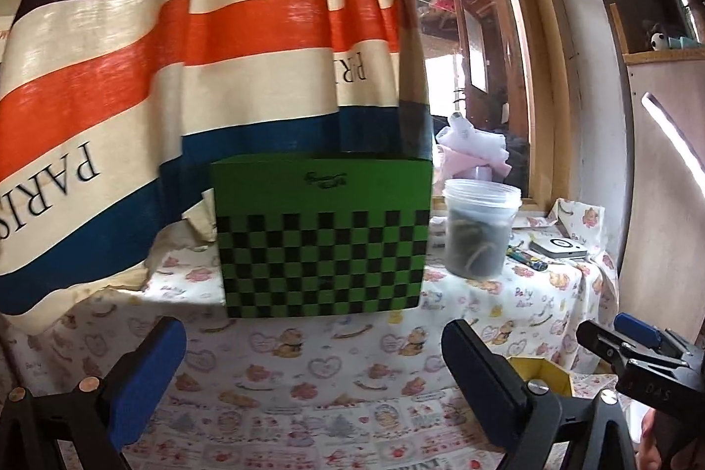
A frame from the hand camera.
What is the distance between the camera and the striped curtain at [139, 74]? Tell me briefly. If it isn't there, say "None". Somewhere near 22.9cm.
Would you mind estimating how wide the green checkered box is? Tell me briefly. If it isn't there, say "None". I'd estimate 17.2cm.
